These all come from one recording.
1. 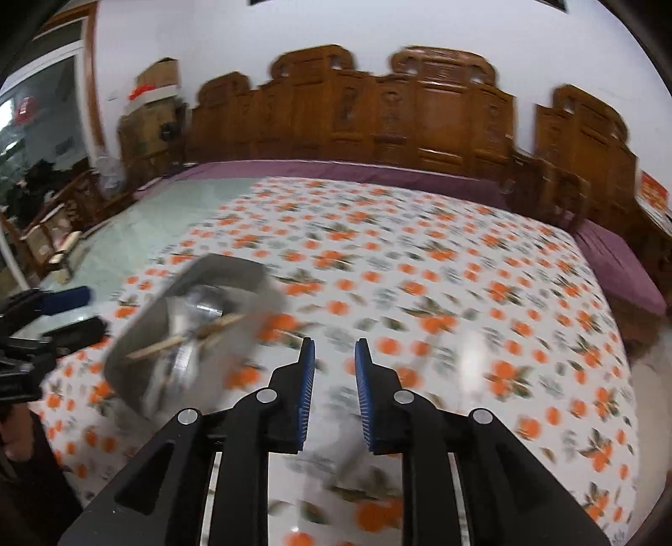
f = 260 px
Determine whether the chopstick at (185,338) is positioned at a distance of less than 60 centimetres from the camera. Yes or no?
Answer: Yes
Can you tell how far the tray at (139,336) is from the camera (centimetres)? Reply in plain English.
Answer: It's 22.8 centimetres away.
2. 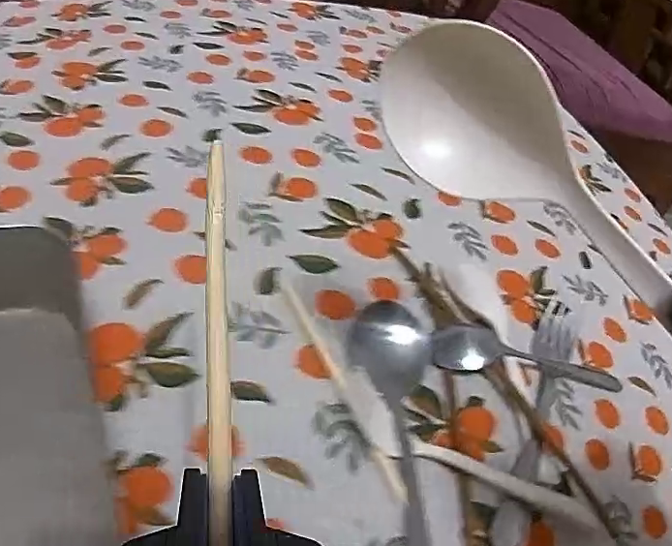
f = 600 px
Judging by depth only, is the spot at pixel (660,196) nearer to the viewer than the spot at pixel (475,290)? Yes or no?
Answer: No
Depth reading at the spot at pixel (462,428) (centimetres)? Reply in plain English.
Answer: Maybe 28.7 centimetres.
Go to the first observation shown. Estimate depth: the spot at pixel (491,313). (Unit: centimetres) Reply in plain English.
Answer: It's roughly 27.8 centimetres from the lens.
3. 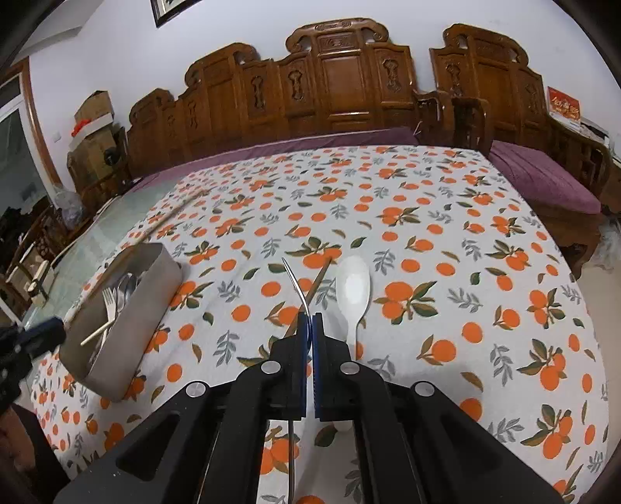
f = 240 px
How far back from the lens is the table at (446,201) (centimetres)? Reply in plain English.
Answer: 30.7 centimetres from the camera.
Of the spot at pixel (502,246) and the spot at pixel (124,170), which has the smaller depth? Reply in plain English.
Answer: The spot at pixel (502,246) is closer to the camera.
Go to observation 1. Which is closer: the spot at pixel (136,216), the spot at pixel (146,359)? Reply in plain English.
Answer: Closer: the spot at pixel (146,359)
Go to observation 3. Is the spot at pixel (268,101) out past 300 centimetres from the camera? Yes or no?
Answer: No
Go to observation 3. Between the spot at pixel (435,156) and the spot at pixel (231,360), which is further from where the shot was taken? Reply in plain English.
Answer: I'd go with the spot at pixel (435,156).
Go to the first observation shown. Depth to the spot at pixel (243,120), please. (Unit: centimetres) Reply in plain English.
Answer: I'd estimate 132.7 centimetres.
